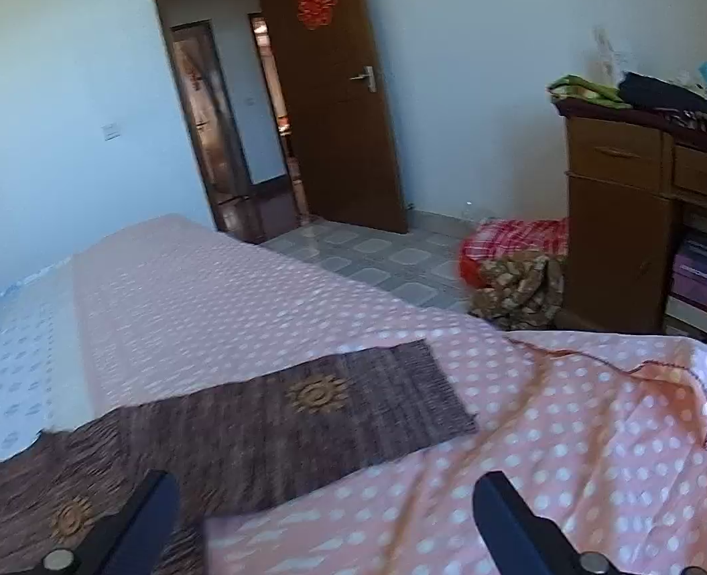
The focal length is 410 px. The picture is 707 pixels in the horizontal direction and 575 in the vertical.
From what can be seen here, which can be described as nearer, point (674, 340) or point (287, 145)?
point (674, 340)

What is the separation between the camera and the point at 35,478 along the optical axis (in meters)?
0.30

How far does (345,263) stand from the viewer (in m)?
2.23

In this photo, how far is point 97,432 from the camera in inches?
13.61

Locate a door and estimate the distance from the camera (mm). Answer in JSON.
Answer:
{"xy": [327, 75], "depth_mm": 2268}

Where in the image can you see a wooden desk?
(689, 222)

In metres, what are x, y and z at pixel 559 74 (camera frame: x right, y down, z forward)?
(0.825, -0.894, 1.353)

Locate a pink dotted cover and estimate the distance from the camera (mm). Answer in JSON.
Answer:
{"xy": [454, 504], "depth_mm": 231}

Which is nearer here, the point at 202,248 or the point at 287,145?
the point at 202,248

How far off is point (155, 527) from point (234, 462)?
0.801 feet

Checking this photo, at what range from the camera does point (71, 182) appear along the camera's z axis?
1812 millimetres

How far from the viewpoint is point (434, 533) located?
21.5 cm

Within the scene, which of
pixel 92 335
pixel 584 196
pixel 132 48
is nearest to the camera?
pixel 92 335

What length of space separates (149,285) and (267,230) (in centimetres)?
254.2

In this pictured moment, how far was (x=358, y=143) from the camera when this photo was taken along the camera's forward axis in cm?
237.0

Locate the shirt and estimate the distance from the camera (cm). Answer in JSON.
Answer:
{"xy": [213, 443], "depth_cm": 32.1}

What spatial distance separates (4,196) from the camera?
1.57 metres

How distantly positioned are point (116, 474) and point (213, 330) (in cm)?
24.7

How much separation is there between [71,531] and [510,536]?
35.5cm

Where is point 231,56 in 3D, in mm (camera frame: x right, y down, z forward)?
(-1177, -2447, 3657)

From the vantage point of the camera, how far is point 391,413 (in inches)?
12.80
